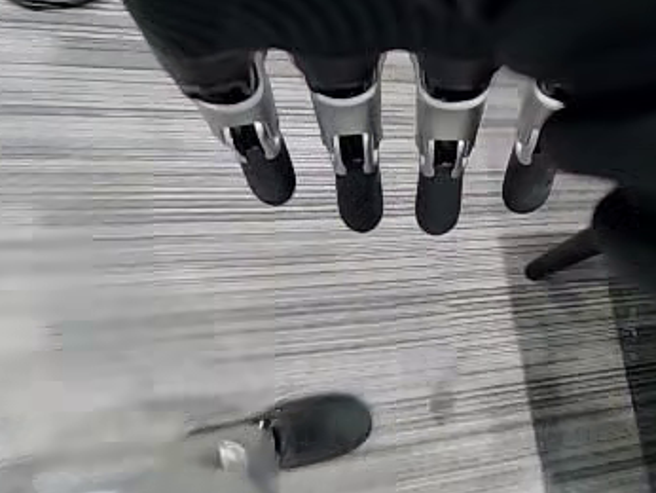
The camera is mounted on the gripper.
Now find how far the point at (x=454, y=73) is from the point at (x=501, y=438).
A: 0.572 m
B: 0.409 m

A

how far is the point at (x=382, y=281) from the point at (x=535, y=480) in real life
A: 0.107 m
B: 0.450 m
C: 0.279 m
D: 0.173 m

C

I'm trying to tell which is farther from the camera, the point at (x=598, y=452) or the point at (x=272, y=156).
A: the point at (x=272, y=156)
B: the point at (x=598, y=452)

B

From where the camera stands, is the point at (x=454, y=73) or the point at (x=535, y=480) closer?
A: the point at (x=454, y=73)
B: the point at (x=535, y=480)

A

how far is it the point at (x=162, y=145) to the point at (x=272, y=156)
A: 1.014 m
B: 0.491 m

B

